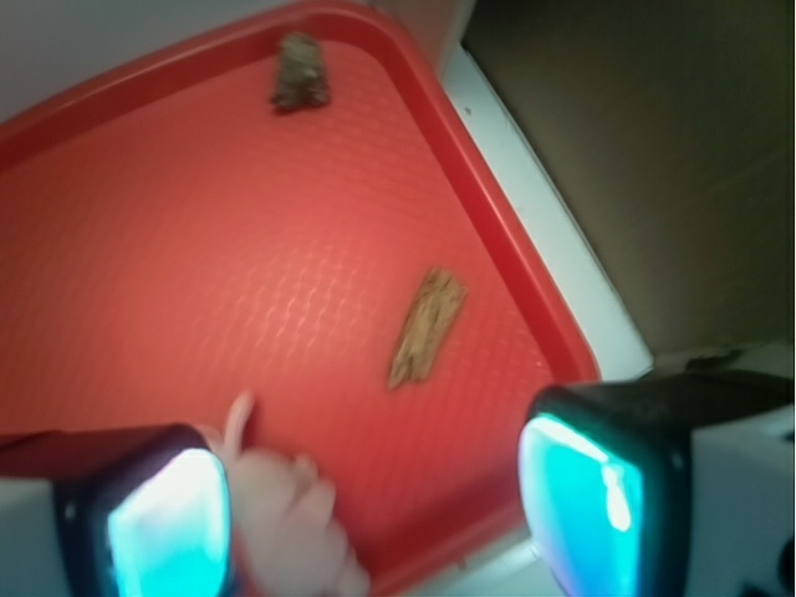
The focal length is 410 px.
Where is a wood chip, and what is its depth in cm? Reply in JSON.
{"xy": [428, 328], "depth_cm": 22.2}
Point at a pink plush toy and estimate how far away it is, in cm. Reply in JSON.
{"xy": [292, 518], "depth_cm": 17.9}
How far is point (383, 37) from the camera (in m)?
0.239
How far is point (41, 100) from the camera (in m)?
0.216
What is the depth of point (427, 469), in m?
0.213
